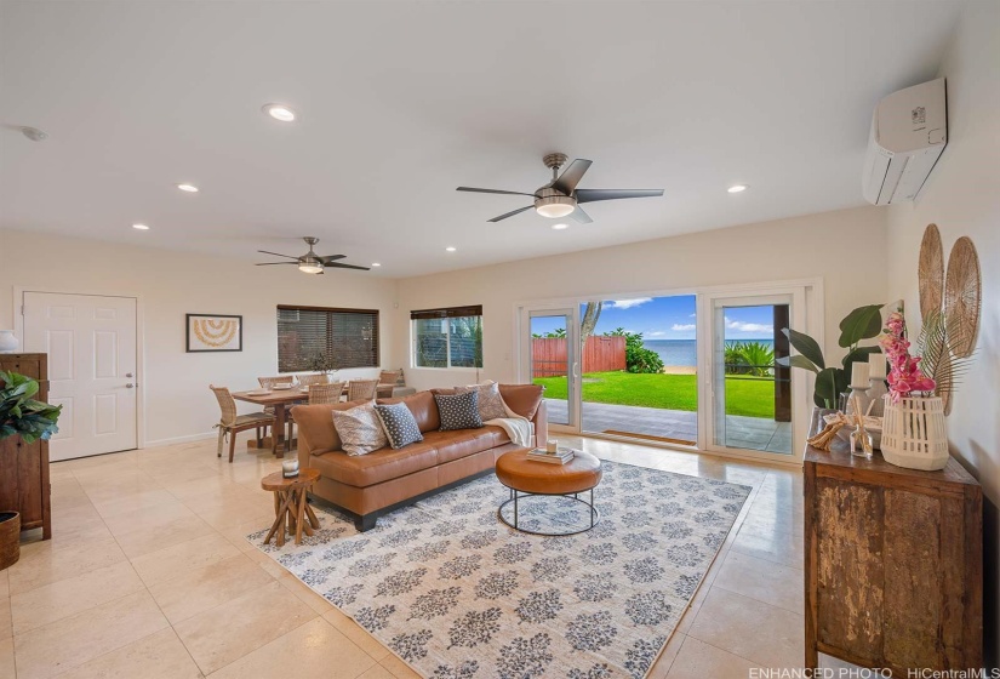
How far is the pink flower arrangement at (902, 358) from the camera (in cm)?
168.4
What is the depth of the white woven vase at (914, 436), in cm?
156.6
